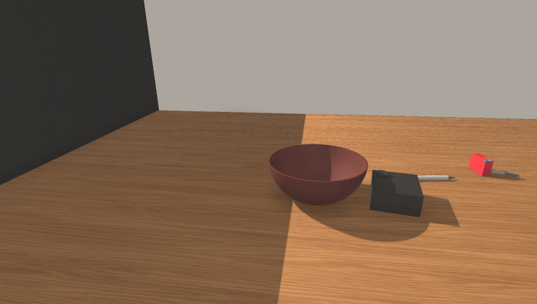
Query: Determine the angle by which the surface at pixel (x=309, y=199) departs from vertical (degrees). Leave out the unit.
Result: 35
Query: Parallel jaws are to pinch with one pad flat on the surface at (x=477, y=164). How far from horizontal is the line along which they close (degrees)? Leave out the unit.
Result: 0
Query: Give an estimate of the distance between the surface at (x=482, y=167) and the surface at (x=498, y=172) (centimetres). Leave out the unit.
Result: 4.3
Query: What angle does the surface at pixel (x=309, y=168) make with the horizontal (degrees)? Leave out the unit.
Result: 51
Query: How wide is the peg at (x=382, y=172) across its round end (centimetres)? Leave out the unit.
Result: 2.7
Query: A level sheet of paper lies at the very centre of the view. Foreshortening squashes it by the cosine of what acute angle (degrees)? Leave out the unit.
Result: 69
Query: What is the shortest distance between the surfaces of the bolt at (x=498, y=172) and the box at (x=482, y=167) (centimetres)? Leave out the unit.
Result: 1.1
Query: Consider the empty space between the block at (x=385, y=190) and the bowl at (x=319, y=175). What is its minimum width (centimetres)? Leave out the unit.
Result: 2.0
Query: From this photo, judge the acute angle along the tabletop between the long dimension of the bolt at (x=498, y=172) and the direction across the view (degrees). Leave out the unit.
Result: 36
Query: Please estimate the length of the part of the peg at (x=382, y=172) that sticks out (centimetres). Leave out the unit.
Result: 0.6
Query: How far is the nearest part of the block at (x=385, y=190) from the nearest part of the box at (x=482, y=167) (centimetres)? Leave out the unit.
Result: 20.7
